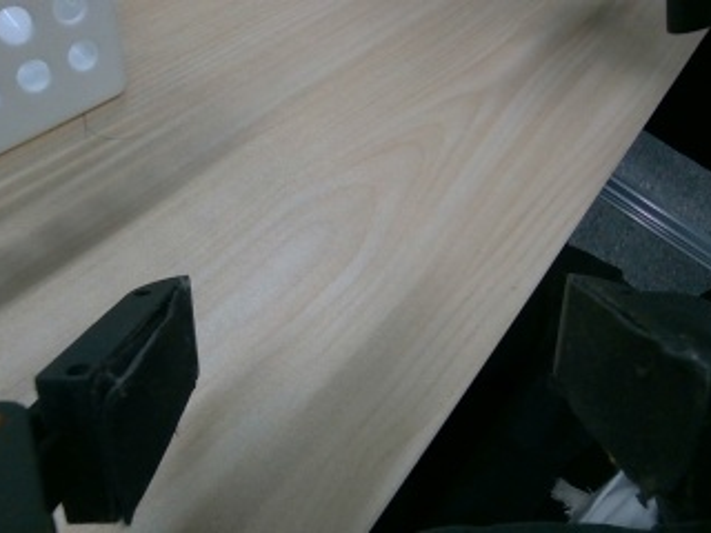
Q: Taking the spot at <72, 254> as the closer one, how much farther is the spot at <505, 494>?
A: 7 centimeters
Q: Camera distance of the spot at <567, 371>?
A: 9 centimeters
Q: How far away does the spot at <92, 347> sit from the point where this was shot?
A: 7 centimeters
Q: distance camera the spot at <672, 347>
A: 7 centimeters
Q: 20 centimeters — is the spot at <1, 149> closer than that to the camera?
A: yes
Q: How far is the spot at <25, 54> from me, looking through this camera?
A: 12 centimeters
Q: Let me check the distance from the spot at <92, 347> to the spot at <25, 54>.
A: 10 centimeters
